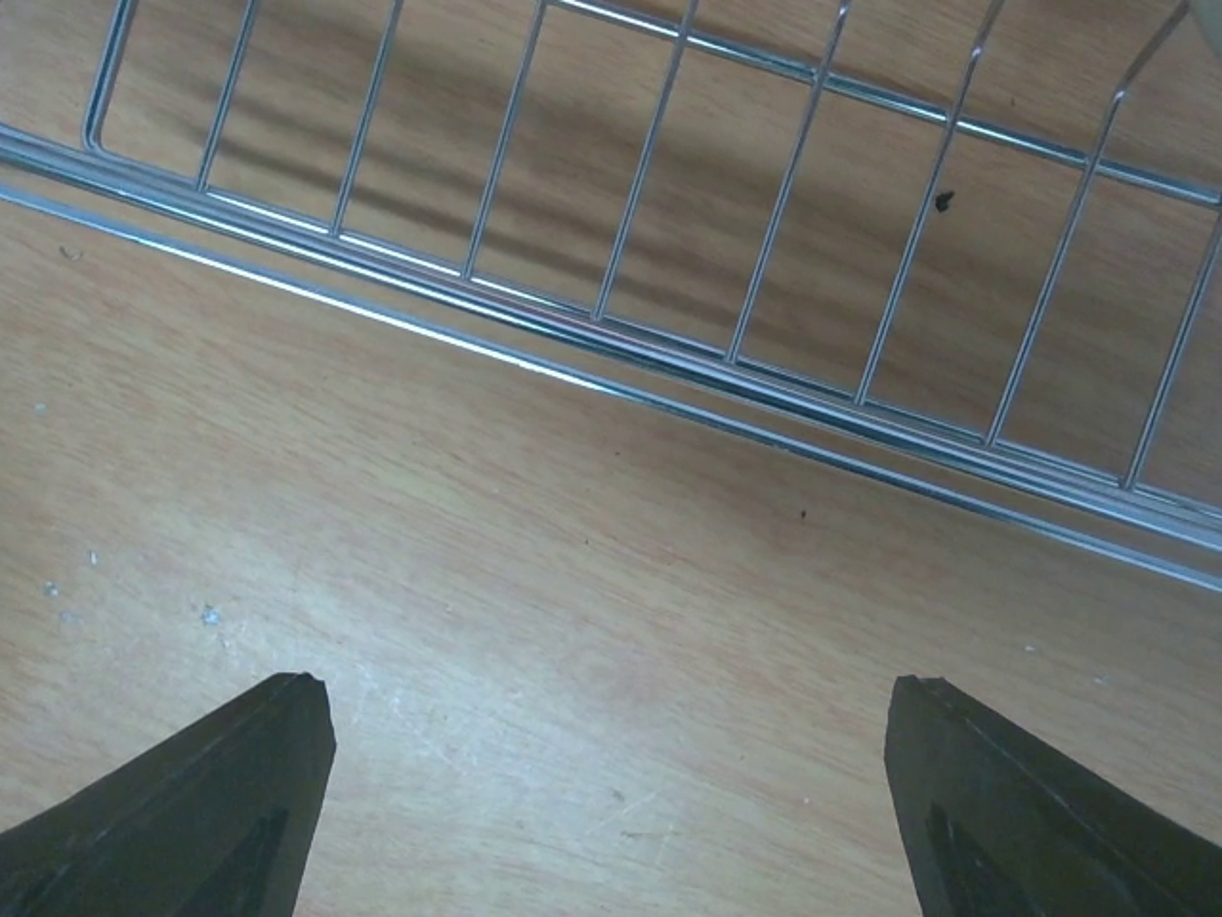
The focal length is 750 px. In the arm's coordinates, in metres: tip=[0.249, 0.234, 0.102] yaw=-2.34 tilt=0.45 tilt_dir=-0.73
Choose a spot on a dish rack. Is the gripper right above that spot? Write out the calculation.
Dish rack: at (1100, 511)
Where the gripper would land: (618, 589)
Error right in the image ≈ 0.120 m
Error up in the image ≈ 0.020 m
Image right, in the arm's axes = (cos(yaw), sin(yaw)) = (cos(-2.34), sin(-2.34)) = (-0.696, -0.718)
Image up, in the arm's axes = (-sin(yaw), cos(yaw)) = (0.718, -0.696)
Move = error right × image right + error up × image up = 0.120 × (-0.696, -0.718) + 0.020 × (0.718, -0.696) = (-0.069, -0.100) m
Target = tip + move = (0.249, 0.234) + (-0.069, -0.100) = (0.180, 0.134) m
Length of the move = √((-0.069)² + (-0.100)²) = 0.121 m
Lined up (within 0.02 m)? 0.121 ≥ 0.02, so no
